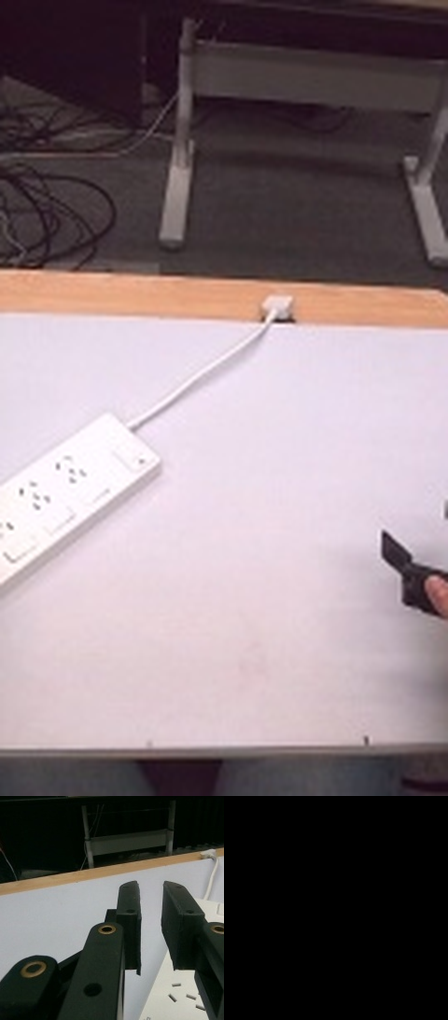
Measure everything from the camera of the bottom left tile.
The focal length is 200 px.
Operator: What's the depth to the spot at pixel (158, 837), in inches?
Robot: 73.8 in
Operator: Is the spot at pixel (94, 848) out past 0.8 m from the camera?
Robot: yes
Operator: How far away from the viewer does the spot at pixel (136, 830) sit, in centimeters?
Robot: 194.6 cm
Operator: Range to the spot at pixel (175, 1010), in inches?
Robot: 6.2 in
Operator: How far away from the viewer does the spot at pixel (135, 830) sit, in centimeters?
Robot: 192.8 cm
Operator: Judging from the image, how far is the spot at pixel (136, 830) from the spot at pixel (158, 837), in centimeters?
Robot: 22.6 cm
